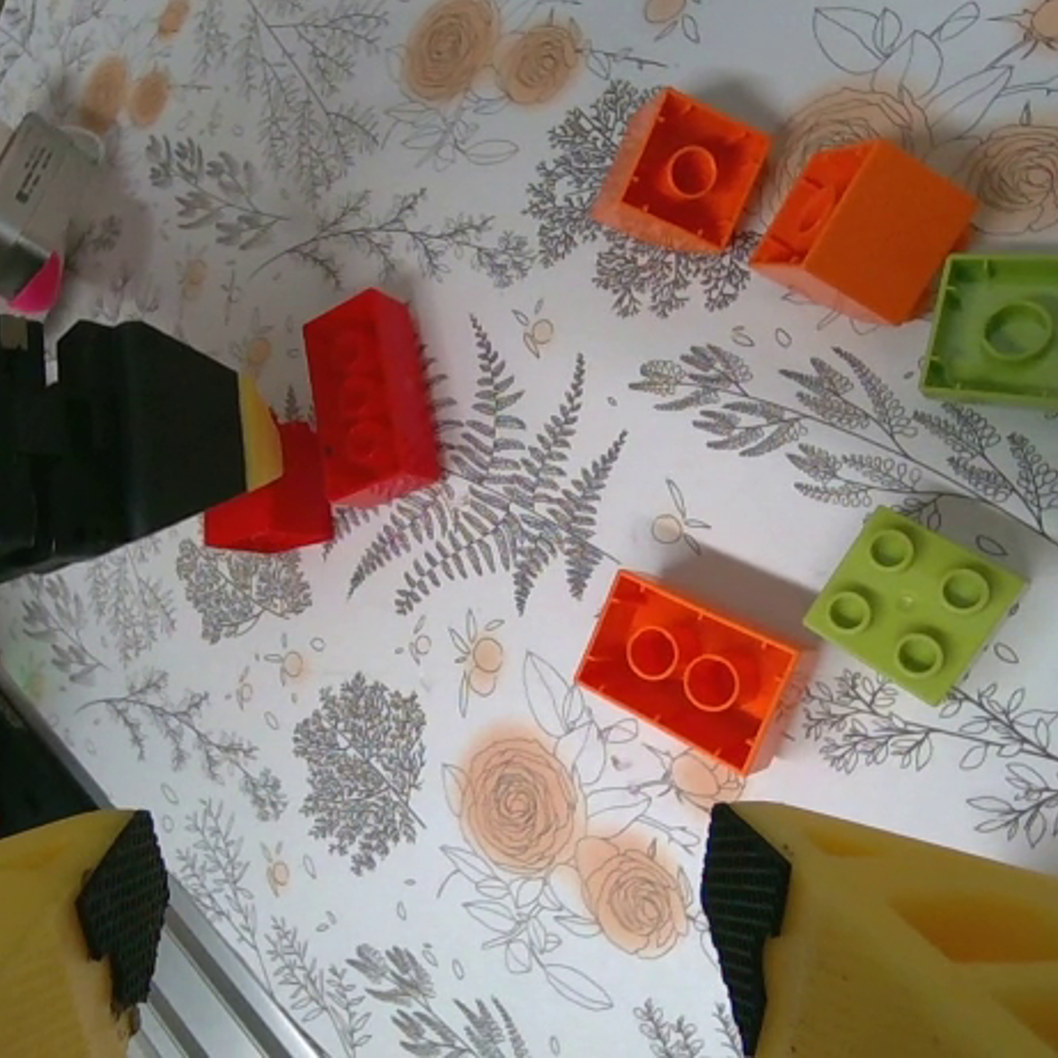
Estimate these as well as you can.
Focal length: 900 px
**What is the longest measurement of the orange lego at <694, 668>, in centimetres? Round it.**
5 cm

**How wide do my fingers need to spread to hold the orange lego at <694, 668>, in centimetres? Round it.**
3 cm

**From the camera, how far is the orange lego at <694, 668>, in centimetres? Round it.**
21 cm

